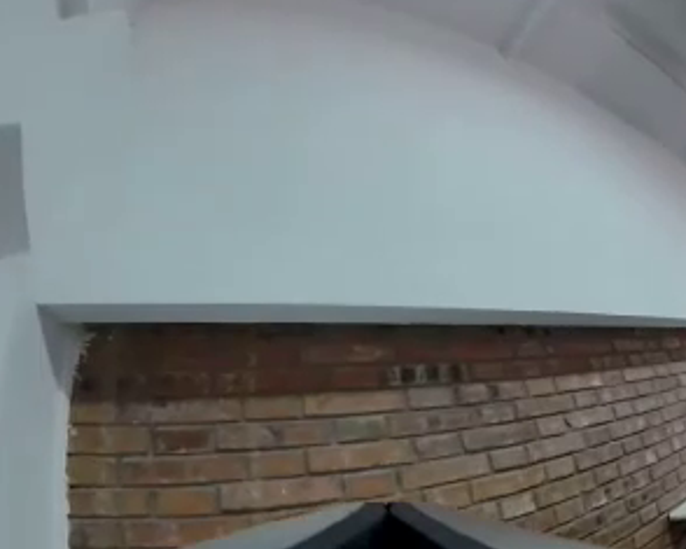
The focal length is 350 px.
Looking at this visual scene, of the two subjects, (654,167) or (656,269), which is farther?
(654,167)

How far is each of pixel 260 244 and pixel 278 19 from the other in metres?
1.106

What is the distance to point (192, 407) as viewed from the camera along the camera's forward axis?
2.117 feet

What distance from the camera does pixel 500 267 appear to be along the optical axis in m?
0.840

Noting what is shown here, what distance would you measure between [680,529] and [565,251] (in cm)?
106.6

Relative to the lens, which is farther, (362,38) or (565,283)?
(362,38)

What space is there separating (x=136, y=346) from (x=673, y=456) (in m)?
1.690

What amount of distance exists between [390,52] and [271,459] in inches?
58.47

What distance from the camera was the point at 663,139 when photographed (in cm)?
232.8

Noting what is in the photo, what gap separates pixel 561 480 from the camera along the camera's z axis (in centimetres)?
71.4

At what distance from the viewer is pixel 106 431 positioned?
0.578 meters

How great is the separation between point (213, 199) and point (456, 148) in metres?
0.743

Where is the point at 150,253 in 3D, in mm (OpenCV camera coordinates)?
(-362, -46, 634)

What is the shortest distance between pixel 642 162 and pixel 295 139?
2196 millimetres

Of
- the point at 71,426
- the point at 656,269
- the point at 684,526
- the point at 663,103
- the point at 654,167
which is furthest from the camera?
the point at 663,103

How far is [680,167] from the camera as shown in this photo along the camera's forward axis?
7.190 feet

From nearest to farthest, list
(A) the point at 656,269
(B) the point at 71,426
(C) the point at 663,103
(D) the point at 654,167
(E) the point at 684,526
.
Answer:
(B) the point at 71,426 → (E) the point at 684,526 → (A) the point at 656,269 → (D) the point at 654,167 → (C) the point at 663,103

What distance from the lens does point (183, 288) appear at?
615 mm

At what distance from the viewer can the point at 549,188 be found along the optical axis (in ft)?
3.671

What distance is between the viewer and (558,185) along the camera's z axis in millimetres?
1154

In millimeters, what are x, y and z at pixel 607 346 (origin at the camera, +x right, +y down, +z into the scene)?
(928, 231, 1013)

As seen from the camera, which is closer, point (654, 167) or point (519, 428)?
point (519, 428)

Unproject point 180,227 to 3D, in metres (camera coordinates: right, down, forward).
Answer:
(-0.318, -0.096, 0.675)
